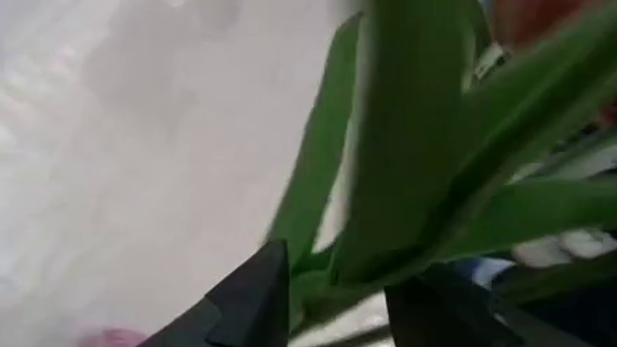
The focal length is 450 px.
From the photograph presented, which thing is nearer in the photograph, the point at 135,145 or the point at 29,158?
the point at 29,158

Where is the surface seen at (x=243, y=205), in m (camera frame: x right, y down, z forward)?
(-0.059, 0.029, 0.400)

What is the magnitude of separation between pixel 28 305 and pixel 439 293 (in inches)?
10.74

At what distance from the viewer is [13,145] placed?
11.27 inches

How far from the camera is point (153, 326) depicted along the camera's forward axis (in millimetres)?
310

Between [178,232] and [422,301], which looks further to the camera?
[178,232]

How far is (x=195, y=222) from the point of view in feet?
1.19

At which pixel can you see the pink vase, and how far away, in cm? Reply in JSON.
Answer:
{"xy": [110, 339], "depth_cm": 28.8}

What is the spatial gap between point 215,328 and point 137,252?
28.0cm

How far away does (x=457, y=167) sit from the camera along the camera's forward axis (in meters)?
0.09

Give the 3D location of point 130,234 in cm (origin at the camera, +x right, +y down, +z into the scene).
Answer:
(-12.9, 4.4, 32.0)

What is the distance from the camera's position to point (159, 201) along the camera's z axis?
1.132 feet

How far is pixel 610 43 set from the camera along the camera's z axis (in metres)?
0.08

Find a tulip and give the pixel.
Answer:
(368, 138)

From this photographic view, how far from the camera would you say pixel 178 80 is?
15.55 inches

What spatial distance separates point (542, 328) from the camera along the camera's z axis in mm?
65

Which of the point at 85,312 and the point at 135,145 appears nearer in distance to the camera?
the point at 85,312

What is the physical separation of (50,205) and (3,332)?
8.1 centimetres

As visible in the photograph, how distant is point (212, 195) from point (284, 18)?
25.4 centimetres
